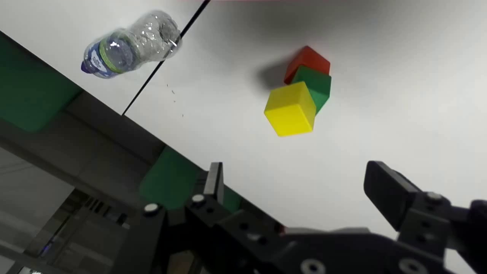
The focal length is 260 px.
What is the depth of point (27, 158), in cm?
203.4
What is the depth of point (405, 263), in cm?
7.1
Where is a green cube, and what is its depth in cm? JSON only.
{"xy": [317, 80], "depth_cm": 37.3}
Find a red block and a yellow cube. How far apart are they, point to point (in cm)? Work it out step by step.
Red block: at (308, 58), depth: about 39.9 cm
Yellow cube: at (290, 111), depth: about 32.8 cm
Gap in the image plane: about 9.8 cm
Depth gap = 39.9 - 32.8 = 7.1 cm
Distance = sqrt(gap in the image plane^2 + depth gap^2) = sqrt(9.8^2 + 7.1^2) = 12.1 cm
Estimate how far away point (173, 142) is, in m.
0.734
